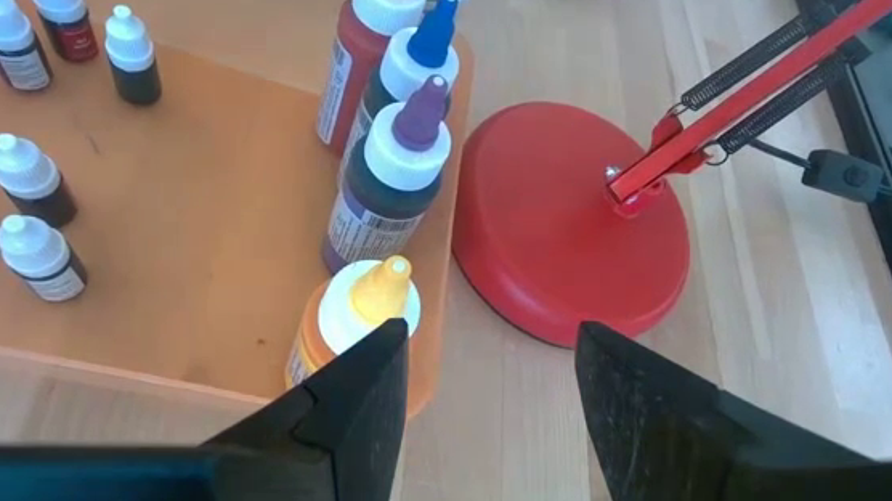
How much is the distance from the dark food coloring bottle at (2, 24) to the red desk lamp at (568, 227)? It's about 26.0 centimetres.
Which would the camera see as farther away: the red desk lamp or the small dark dropper bottle at (130, 47)? The red desk lamp is further away.
Planning a pinch grasp on the purple cap: how wide is it? That'd be about 1.2 centimetres.
How big is the purple cap along its longest side? It's about 2.4 centimetres long.
Estimate the distance between the camera and the purple-capped bottle at (390, 183). 17.4 centimetres, roughly.
